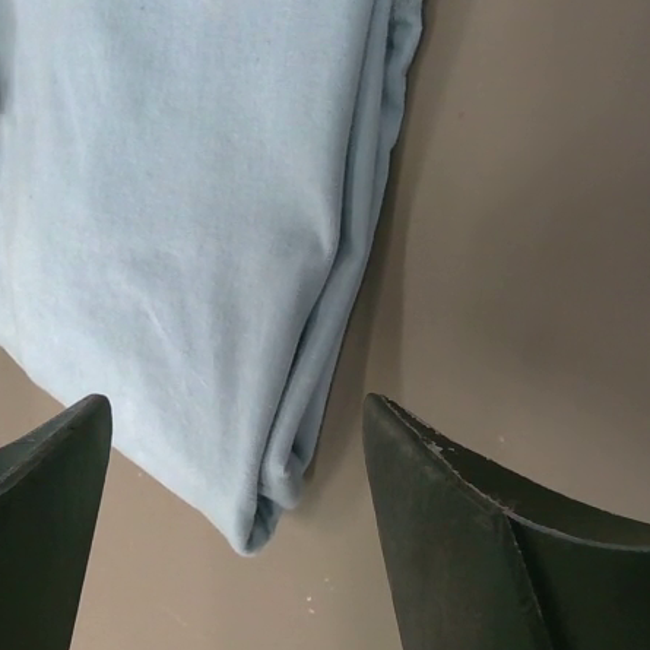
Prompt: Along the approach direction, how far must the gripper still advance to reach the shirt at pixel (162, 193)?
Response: Close to 9.0cm.

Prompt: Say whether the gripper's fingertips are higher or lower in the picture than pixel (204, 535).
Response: In the picture, the gripper's fingertips appear higher than pixel (204, 535).

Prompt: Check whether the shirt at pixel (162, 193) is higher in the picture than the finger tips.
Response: Yes.

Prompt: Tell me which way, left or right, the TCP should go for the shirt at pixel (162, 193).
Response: Left, that's it.

